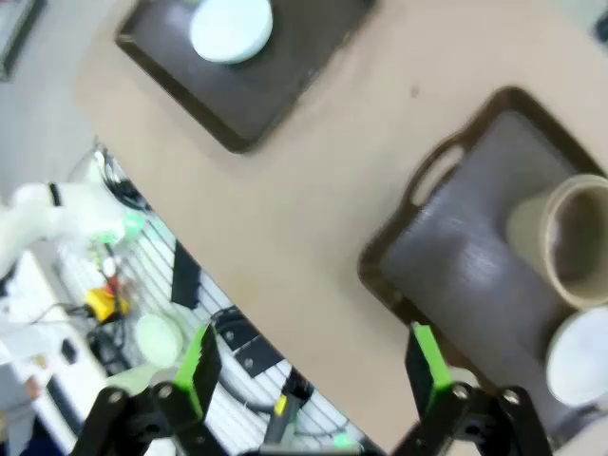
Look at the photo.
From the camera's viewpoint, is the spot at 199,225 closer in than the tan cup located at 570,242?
no
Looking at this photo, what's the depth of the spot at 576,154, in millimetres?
290 mm
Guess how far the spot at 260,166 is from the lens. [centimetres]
43.1 cm
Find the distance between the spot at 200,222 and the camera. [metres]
0.468 m
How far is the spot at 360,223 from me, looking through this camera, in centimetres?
39.6 cm
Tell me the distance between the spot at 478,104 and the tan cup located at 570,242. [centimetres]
19.2 cm
